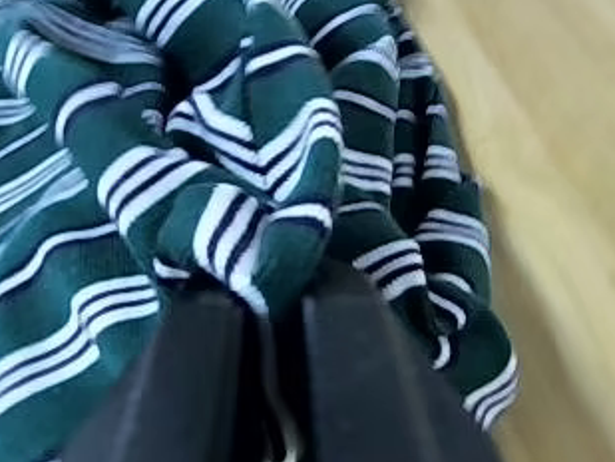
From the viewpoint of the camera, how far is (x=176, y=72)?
0.138 meters

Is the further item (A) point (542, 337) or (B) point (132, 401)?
(A) point (542, 337)

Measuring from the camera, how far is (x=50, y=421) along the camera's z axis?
11.2cm

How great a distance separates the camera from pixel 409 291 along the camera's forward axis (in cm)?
11.0

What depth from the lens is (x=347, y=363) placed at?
2.72 inches

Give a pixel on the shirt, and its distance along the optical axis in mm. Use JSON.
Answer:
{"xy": [202, 166], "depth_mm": 103}

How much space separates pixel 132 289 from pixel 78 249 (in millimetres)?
20

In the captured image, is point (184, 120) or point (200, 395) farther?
point (184, 120)

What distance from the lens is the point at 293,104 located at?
0.110 meters

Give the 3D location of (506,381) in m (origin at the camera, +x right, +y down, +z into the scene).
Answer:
(0.039, 0.029, 0.120)

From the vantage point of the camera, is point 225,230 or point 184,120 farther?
point 184,120

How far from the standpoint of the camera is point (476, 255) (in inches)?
5.42

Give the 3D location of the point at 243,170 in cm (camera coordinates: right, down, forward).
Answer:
(-1.1, -1.1, 10.7)

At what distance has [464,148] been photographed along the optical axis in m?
0.170

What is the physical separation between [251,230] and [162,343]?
0.023 m

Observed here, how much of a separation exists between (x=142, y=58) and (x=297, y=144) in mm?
58

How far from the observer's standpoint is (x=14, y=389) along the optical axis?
0.366 feet

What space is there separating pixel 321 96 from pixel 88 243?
59 millimetres
